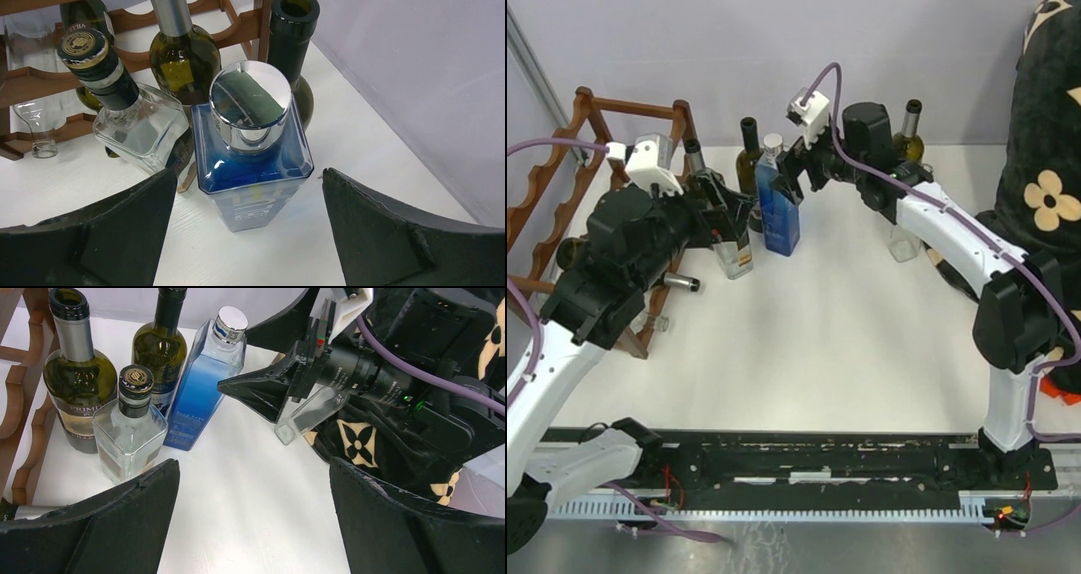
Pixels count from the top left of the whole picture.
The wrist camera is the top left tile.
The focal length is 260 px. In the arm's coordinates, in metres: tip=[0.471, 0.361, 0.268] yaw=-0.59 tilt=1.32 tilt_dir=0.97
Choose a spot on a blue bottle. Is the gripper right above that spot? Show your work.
Blue bottle: at (252, 155)
Spot straight below the gripper: (248, 172)
Gap right in the picture ≈ 0.001 m
Gap up in the picture ≈ 0.000 m
Picture right, in the arm's axes = (cos(yaw), sin(yaw)) = (cos(-0.59), sin(-0.59)) = (0.831, -0.556)
Picture up, in the arm's axes = (-sin(yaw), cos(yaw)) = (0.556, 0.831)
Move = gap right × picture right + gap up × picture up = 0.001 × (0.831, -0.556) + 0.000 × (0.556, 0.831) = (0.001, -0.001) m
Target = tip + move = (0.471, 0.361) + (0.001, -0.001) = (0.472, 0.360) m
Distance to move = √(0.001² + (-0.001)²) = 0.001 m
Lined up (within 0.02 m)? 0.001 < 0.02, so yes
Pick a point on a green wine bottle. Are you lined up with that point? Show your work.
Green wine bottle: at (181, 57)
Spot straight below the gripper: (248, 172)
Gap right in the picture ≈ -0.062 m
Gap up in the picture ≈ 0.128 m
Picture right, in the arm's axes = (cos(yaw), sin(yaw)) = (cos(-0.59), sin(-0.59)) = (0.831, -0.556)
Picture up, in the arm's axes = (-sin(yaw), cos(yaw)) = (0.556, 0.831)
Move = gap right × picture right + gap up × picture up = -0.062 × (0.831, -0.556) + 0.128 × (0.556, 0.831) = (0.020, 0.141) m
Target = tip + move = (0.471, 0.361) + (0.020, 0.141) = (0.491, 0.502) m
Distance to move = √(0.020² + 0.141²) = 0.142 m
Lined up (within 0.02 m)? 0.142 ≥ 0.02, so no
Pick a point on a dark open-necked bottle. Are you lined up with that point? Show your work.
Dark open-necked bottle: at (292, 48)
Spot straight below the gripper: (248, 172)
Gap right in the picture ≈ 0.027 m
Gap up in the picture ≈ 0.077 m
Picture right, in the arm's axes = (cos(yaw), sin(yaw)) = (cos(-0.59), sin(-0.59)) = (0.831, -0.556)
Picture up, in the arm's axes = (-sin(yaw), cos(yaw)) = (0.556, 0.831)
Move = gap right × picture right + gap up × picture up = 0.027 × (0.831, -0.556) + 0.077 × (0.556, 0.831) = (0.065, 0.049) m
Target = tip + move = (0.471, 0.361) + (0.065, 0.049) = (0.536, 0.410) m
Distance to move = √(0.065² + 0.049²) = 0.081 m
Lined up (within 0.02 m)? 0.081 ≥ 0.02, so no
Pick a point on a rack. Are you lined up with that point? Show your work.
Rack: at (36, 78)
Spot straight below the gripper: (248, 172)
Gap right in the picture ≈ -0.244 m
Gap up in the picture ≈ 0.146 m
Picture right, in the arm's axes = (cos(yaw), sin(yaw)) = (cos(-0.59), sin(-0.59)) = (0.831, -0.556)
Picture up, in the arm's axes = (-sin(yaw), cos(yaw)) = (0.556, 0.831)
Move = gap right × picture right + gap up × picture up = -0.244 × (0.831, -0.556) + 0.146 × (0.556, 0.831) = (-0.122, 0.257) m
Target = tip + move = (0.471, 0.361) + (-0.122, 0.257) = (0.349, 0.618) m
Distance to move = √((-0.122)² + 0.257²) = 0.284 m
Lined up (within 0.02 m)? 0.284 ≥ 0.02, so no
